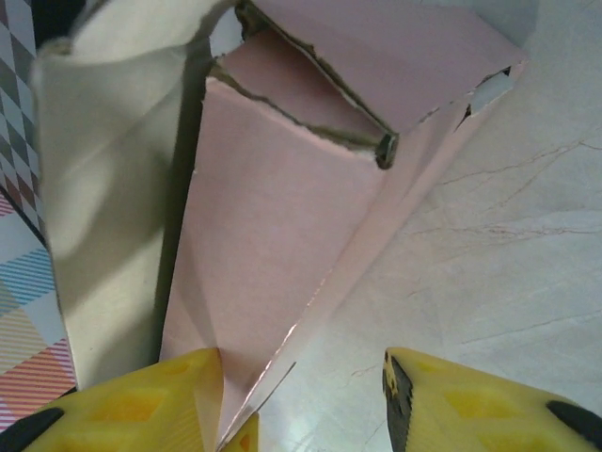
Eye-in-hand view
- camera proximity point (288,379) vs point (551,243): point (551,243)
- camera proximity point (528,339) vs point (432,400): point (432,400)
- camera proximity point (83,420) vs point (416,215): point (83,420)
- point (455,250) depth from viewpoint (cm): 18.9
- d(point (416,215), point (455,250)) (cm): 2.7
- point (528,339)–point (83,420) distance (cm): 19.9
